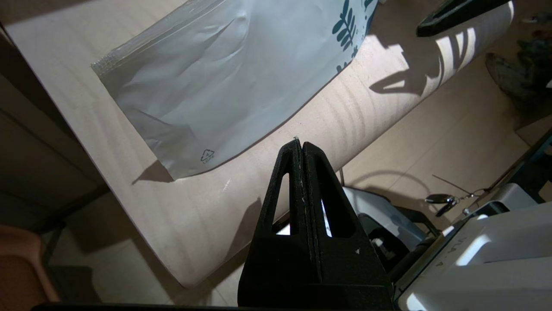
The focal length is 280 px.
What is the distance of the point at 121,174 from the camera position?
0.168 metres

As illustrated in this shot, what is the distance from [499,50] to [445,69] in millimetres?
1590

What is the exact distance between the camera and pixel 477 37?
0.303 m

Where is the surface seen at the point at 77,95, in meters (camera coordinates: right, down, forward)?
(-0.127, -0.042, 0.179)

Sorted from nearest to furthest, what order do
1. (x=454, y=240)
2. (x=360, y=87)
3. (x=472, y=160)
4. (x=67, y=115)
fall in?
(x=67, y=115) < (x=360, y=87) < (x=454, y=240) < (x=472, y=160)

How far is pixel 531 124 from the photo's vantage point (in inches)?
49.25

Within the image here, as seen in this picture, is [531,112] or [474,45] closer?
[474,45]

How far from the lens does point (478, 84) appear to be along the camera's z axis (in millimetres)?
1363

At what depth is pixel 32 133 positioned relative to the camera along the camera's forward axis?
558mm

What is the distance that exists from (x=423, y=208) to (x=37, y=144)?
3.938 ft

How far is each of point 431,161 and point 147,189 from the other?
1224 millimetres

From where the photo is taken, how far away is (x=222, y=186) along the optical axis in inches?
7.04

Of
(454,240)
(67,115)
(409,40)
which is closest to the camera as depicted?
(67,115)

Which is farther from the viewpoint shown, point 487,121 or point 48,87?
point 487,121

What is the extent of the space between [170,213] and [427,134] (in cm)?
126.1

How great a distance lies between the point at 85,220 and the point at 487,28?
1100 mm

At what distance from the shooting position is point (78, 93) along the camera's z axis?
0.590 ft

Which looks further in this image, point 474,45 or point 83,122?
point 474,45

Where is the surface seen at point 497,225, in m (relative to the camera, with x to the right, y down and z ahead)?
(0.278, 0.081, 0.351)

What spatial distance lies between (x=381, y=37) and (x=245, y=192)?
0.645 feet

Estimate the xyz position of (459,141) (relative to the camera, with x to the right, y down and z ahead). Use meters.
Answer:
(0.801, -0.086, 1.224)

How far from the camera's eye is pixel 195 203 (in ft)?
0.563

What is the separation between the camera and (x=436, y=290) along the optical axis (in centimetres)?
31.9
